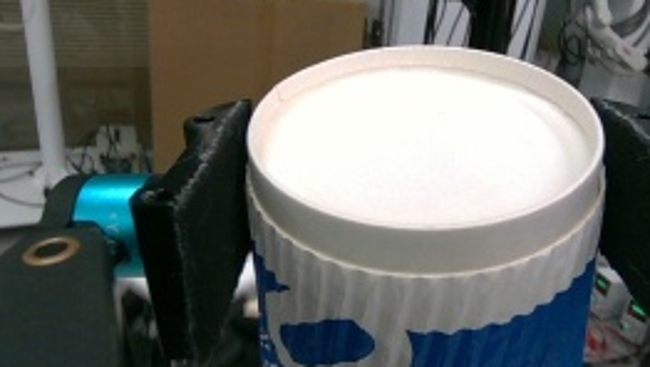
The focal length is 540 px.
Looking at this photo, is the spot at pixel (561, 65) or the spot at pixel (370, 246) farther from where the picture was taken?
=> the spot at pixel (561, 65)
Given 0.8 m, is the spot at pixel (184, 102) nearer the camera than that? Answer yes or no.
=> no
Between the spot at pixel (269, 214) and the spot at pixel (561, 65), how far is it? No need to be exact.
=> 3.4 m
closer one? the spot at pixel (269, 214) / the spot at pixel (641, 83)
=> the spot at pixel (269, 214)
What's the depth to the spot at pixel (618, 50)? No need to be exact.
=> 2.5 m
